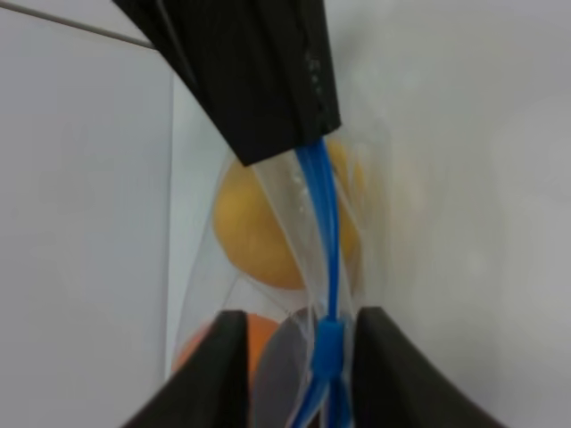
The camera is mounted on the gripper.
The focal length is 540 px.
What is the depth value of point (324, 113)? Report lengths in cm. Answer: Roughly 12.3 cm
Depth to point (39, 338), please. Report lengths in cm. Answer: Roughly 41.6 cm
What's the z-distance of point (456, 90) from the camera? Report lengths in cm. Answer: Roughly 26.0 cm
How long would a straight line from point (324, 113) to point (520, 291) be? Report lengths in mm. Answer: Roughly 144 mm
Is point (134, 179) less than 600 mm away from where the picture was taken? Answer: Yes
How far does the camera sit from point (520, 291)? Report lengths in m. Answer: Roughly 0.224 m
